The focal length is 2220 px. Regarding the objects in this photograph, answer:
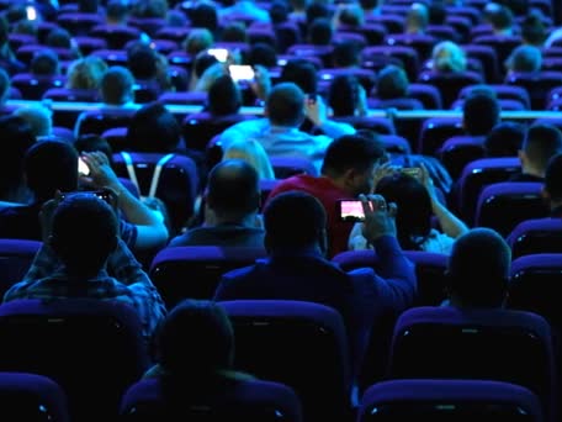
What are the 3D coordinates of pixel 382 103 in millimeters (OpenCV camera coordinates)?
(677, -718, 14768)

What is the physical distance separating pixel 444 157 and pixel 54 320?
593 centimetres

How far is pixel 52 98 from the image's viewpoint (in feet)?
49.2

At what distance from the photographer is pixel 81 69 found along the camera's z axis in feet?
49.5

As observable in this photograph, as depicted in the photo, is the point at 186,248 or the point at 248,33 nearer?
the point at 186,248

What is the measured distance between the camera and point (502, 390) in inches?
219

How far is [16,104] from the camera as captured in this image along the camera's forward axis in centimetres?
1420

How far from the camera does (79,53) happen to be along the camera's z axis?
60.8 feet

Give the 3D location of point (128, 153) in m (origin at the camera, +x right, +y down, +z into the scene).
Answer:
(-0.77, -0.29, 11.26)

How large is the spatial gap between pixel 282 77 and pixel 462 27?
7.92 metres

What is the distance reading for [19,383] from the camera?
5.65 meters

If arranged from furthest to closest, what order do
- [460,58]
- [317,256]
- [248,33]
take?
[248,33] > [460,58] > [317,256]

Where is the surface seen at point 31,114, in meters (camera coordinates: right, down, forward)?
(-1.29, -0.50, 11.53)

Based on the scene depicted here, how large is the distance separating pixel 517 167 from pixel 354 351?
3.65 metres

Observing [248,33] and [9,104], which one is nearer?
[9,104]

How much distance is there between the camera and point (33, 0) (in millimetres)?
23689

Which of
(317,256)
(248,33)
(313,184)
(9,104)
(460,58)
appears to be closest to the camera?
(317,256)

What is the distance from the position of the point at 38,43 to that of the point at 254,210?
38.2 feet

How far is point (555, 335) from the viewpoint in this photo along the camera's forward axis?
7.73 m

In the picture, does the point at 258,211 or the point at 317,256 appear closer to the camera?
the point at 317,256

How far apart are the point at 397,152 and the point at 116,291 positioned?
200 inches

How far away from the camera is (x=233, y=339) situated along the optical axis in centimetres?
609

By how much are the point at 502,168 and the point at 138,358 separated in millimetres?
4467
